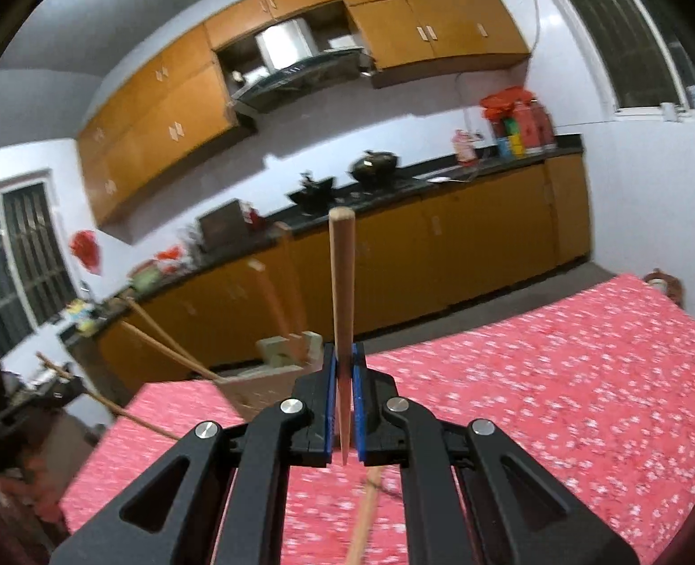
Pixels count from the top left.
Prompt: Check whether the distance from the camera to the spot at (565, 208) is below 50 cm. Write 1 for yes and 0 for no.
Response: 0

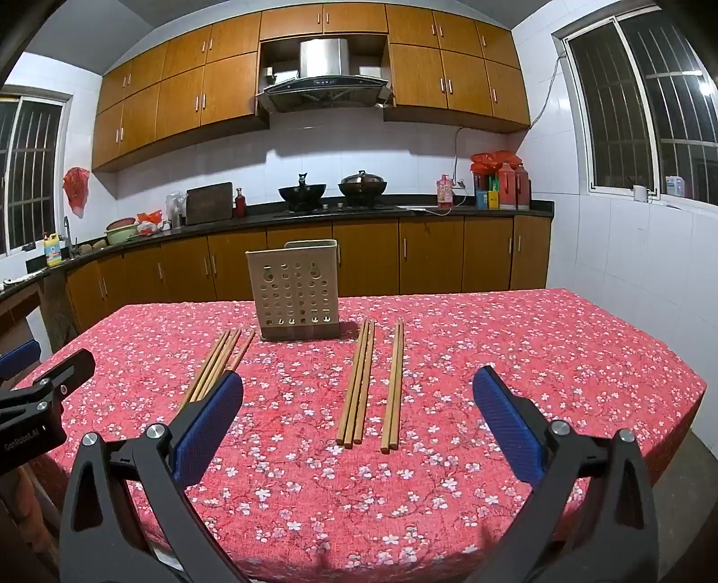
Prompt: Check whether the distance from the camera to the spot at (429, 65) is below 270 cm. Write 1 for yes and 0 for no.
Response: 1

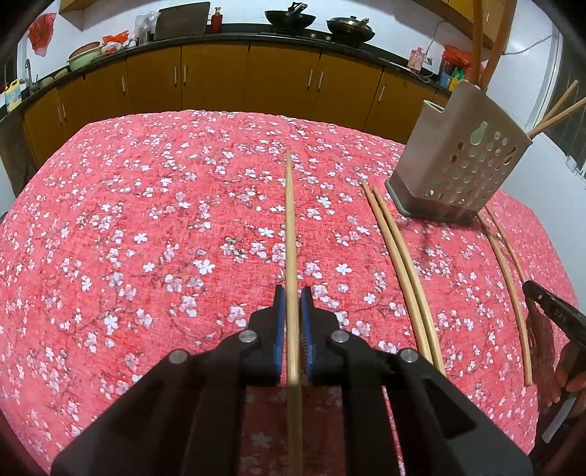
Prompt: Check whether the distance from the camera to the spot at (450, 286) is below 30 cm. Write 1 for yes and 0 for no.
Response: 1

